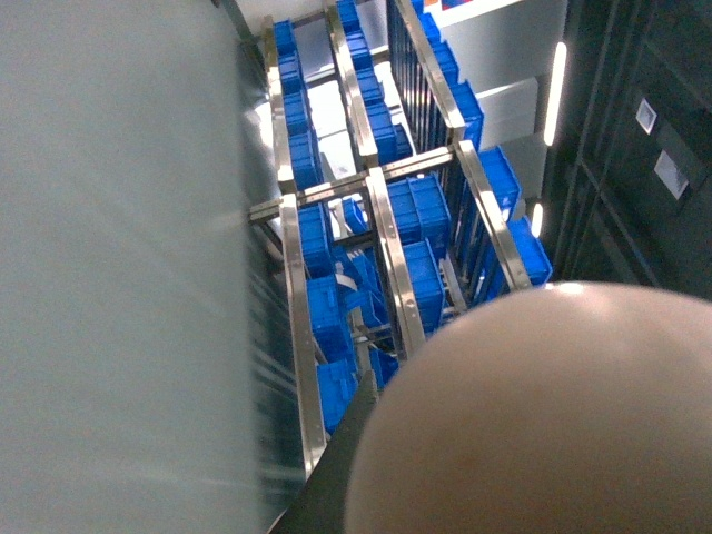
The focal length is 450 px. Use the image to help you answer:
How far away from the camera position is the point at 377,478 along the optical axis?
0.260 ft

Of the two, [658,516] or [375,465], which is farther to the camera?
[375,465]

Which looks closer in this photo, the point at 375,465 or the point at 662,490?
the point at 662,490

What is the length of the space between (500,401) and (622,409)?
0.69 inches

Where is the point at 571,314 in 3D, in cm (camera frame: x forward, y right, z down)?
(7.8, 3.6, 0.7)

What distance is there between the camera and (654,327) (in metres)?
0.07

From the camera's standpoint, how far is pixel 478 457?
6.9cm

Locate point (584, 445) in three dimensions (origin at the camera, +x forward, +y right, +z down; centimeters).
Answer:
(6.5, 3.2, 2.5)

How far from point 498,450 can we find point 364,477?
0.089 feet

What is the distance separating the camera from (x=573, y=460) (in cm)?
6.5

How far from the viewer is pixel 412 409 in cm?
8.1

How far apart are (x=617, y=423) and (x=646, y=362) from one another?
0.01 m

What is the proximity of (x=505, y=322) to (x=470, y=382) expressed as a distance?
0.044 feet

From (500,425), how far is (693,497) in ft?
0.09

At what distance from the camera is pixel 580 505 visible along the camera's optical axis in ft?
0.20

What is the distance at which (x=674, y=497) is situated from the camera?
0.196 feet

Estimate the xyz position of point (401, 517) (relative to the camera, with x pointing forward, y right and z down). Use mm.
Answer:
(73, 5, 40)

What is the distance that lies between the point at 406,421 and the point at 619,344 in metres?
0.04

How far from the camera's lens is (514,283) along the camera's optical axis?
220.9cm

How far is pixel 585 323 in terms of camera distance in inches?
3.00
